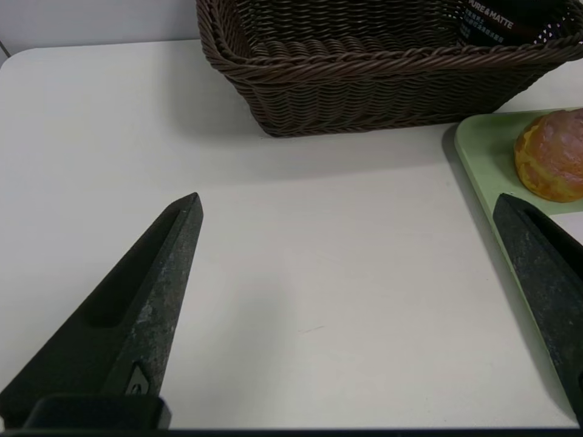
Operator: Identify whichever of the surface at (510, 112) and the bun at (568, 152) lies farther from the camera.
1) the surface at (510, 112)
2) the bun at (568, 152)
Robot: 1
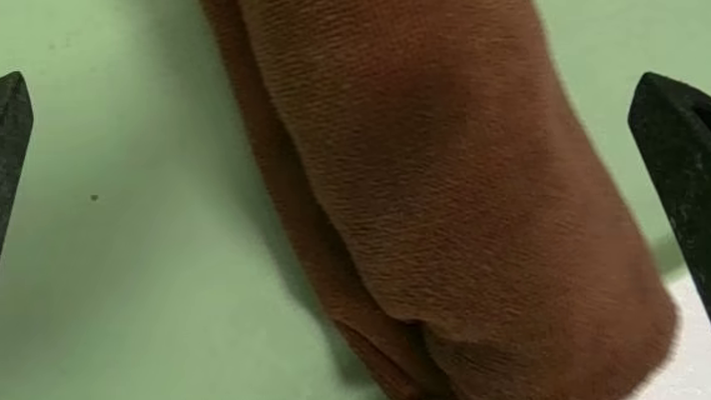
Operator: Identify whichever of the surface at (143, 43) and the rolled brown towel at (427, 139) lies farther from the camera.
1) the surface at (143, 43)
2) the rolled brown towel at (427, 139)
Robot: 1
